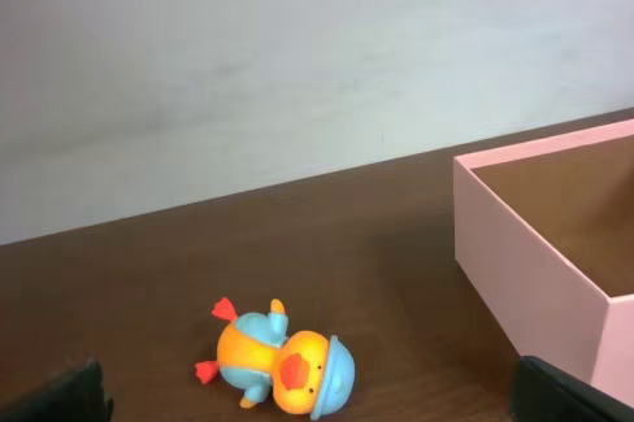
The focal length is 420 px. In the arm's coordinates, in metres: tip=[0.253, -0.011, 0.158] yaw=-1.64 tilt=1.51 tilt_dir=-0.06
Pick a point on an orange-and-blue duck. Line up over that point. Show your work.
Orange-and-blue duck: pixel (299, 366)
Going straight down, the gripper lands: below the picture
Gap right in the picture ≈ -0.033 m
Gap up in the picture ≈ 0.124 m
Picture right, in the arm's axes = (cos(yaw), sin(yaw)) = (cos(-1.64), sin(-1.64)) = (-0.069, -0.998)
Picture up, in the arm's axes = (-sin(yaw), cos(yaw)) = (0.998, -0.069)
Move = gap right × picture right + gap up × picture up = -0.033 × (-0.069, -0.998) + 0.124 × (0.998, -0.069) = (0.126, 0.024) m
Goal = tip + move = (0.253, -0.011) + (0.126, 0.024) = (0.379, 0.013) m
Distance to move = √(0.126² + 0.024²) = 0.128 m
Already lined up (within 0.02 m)? 0.128 ≥ 0.02, so no
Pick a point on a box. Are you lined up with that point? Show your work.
Box: pixel (590, 205)
Going straight down, the gripper lands: below the picture
Gap right in the picture ≈ 0.221 m
Gap up in the picture ≈ 0.262 m
Picture right, in the arm's axes = (cos(yaw), sin(yaw)) = (cos(-1.64), sin(-1.64)) = (-0.069, -0.998)
Picture up, in the arm's axes = (-sin(yaw), cos(yaw)) = (0.998, -0.069)
Move = gap right × picture right + gap up × picture up = 0.221 × (-0.069, -0.998) + 0.262 × (0.998, -0.069) = (0.246, -0.239) m
Goal = tip + move = (0.253, -0.011) + (0.246, -0.239) = (0.499, -0.250) m
Distance to move = √(0.246² + (-0.239)²) = 0.343 m
Lined up (within 0.02 m)? 0.343 ≥ 0.02, so no
